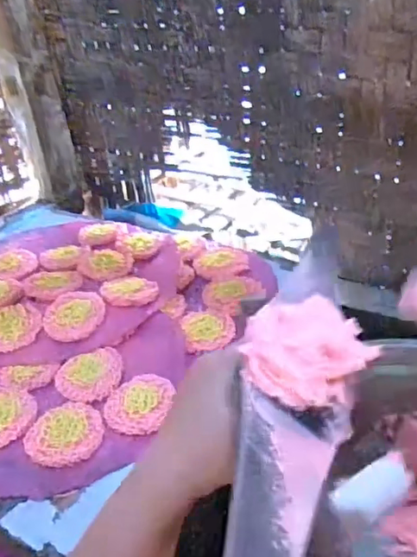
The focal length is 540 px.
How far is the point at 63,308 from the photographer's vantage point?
2.306 feet

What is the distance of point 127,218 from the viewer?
129.6cm

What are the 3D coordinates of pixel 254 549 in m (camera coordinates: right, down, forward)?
(0.018, 0.104, 0.209)

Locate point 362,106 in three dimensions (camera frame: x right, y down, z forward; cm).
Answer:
(23.8, -26.7, 83.7)

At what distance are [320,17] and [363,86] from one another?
0.121 metres

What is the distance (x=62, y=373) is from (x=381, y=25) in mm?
642

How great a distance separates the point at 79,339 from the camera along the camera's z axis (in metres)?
0.670

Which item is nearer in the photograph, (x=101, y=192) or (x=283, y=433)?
(x=283, y=433)

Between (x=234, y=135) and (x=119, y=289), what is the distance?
1.440 feet

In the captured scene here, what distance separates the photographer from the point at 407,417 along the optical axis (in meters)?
0.794

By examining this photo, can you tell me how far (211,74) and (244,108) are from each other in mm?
86

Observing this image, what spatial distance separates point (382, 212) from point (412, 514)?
1.520 ft

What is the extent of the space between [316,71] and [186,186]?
0.566 metres

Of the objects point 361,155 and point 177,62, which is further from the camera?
point 177,62

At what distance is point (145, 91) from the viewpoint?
42.43 inches

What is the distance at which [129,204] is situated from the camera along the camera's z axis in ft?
4.217

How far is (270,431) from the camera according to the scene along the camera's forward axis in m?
0.248

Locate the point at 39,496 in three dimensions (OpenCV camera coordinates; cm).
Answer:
(-15.9, 20.4, 50.4)

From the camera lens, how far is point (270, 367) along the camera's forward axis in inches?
10.38

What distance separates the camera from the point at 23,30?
1.051m

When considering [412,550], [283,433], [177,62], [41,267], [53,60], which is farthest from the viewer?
[53,60]

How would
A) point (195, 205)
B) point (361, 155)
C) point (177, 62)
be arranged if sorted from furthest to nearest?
1. point (195, 205)
2. point (177, 62)
3. point (361, 155)

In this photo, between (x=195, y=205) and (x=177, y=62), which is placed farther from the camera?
(x=195, y=205)
